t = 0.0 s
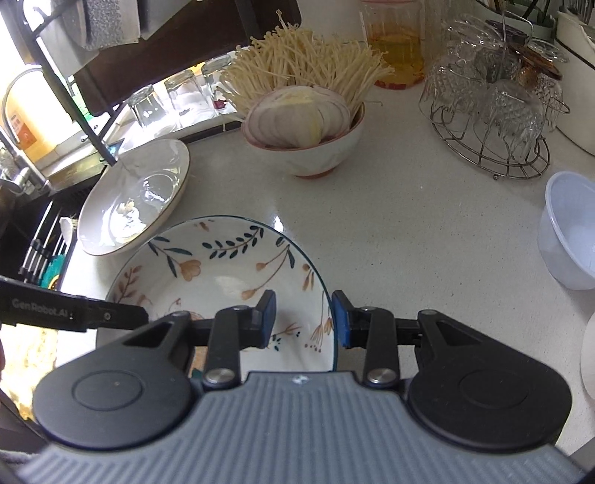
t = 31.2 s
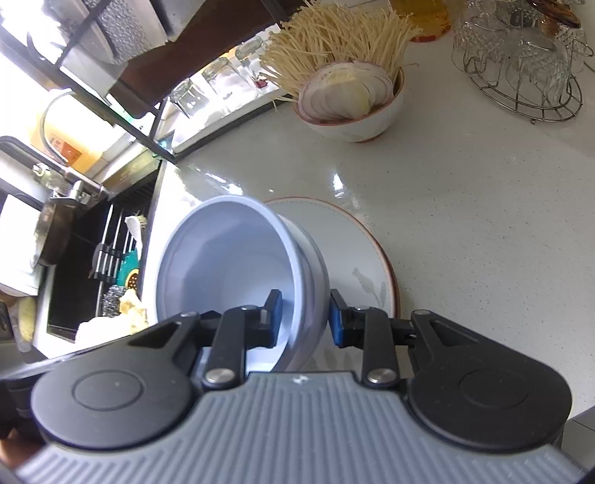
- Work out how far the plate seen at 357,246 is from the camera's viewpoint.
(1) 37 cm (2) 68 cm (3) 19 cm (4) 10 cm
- (3) 19 cm
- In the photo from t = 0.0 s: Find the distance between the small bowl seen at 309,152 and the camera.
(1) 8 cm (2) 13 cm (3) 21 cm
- (3) 21 cm
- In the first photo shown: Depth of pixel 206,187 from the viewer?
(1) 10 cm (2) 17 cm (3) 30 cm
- (3) 30 cm
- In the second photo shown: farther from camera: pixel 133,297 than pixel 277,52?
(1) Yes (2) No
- (1) Yes
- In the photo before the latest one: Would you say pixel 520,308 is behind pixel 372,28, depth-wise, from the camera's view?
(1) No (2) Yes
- (1) No
